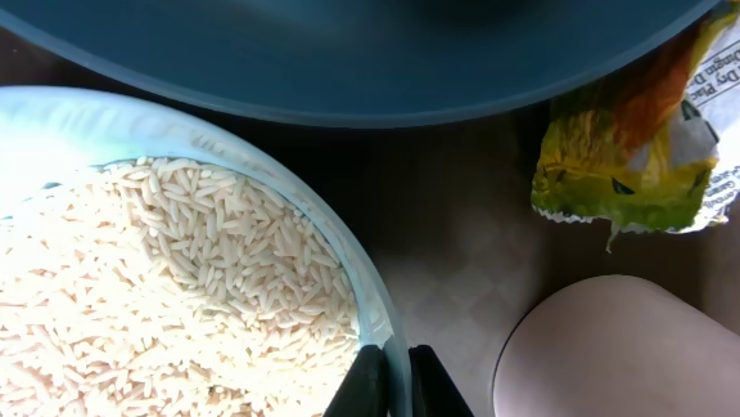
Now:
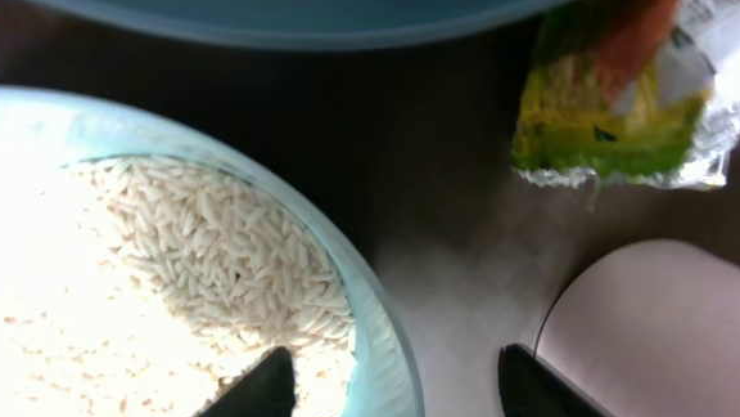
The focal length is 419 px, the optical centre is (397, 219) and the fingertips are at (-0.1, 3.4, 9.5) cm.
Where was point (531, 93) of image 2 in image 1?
[551, 141]
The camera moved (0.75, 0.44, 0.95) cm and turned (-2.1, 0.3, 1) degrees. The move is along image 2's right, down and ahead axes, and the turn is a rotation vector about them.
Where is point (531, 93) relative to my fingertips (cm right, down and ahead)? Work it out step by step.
Same point in image 1: (551, 141)
Lens distortion: small
With the camera's turn undone = (551, 141) rotated by (2.1, -0.3, -1) degrees = (548, 122)
Parallax in y = 122 - 93 = 29 px
Pixels from centre = 122 - 219 = -97 px
Depth = (focal length * move down - pixels from centre * move ahead) / parallax = (419 * 0.44 - (-97) * 0.95) / 29 = (184.36 - (-92.15)) / 29 = 276.51 / 29 = 9.5 cm
Right of the camera = (x - centre x) * depth / focal length = (531 - 397) * 9.5 / 419 = 3.0 cm
Down from the camera = (y - centre y) * depth / focal length = (93 - 219) * 9.5 / 419 = -2.9 cm
From the fingertips = (right, down, depth) - fingertips = (3.0, -2.9, 9.5) - (-0.1, 3.4, 9.5) = (3.1, -6.3, 0.0) cm
If I closed now, would that point be between the fingertips? no
